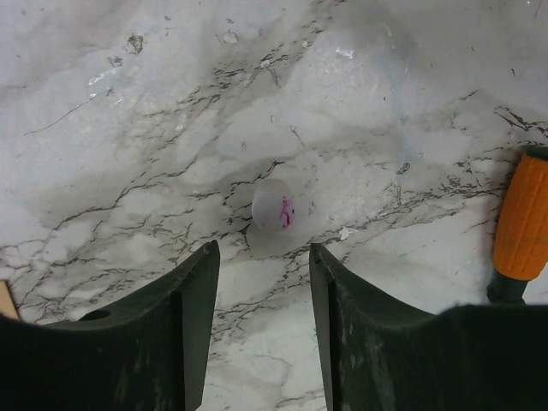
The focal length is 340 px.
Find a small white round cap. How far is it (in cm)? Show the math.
Location: (274, 205)
Endpoints: (252, 205), (294, 205)
Apparent size = 294 - 252 = 42 px
True size ≈ 2.0 cm
Depth = focal length × true size / apparent size = 340 × 2.0 / 42 = 16.2 cm
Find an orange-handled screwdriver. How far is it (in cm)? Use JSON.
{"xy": [522, 218], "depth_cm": 15.7}
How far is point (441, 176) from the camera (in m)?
0.170
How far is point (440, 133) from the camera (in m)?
0.163
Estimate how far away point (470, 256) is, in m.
0.186
